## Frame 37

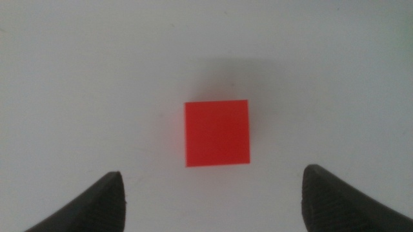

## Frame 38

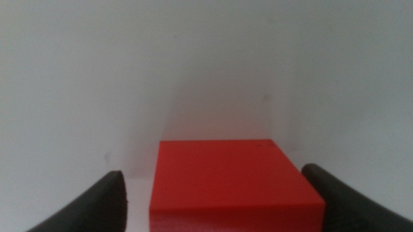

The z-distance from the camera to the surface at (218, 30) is 0.12 meters.
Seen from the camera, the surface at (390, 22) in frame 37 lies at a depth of 0.30 meters.
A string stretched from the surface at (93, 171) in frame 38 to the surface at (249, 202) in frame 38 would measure 0.08 meters.
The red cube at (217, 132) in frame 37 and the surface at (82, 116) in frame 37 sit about 0.13 meters from each other.
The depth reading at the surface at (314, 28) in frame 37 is 0.29 meters.
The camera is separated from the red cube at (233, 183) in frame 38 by 0.10 meters.
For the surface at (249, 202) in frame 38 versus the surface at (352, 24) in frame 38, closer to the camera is the surface at (249, 202) in frame 38.
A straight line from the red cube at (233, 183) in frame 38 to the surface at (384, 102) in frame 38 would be 0.09 meters long.
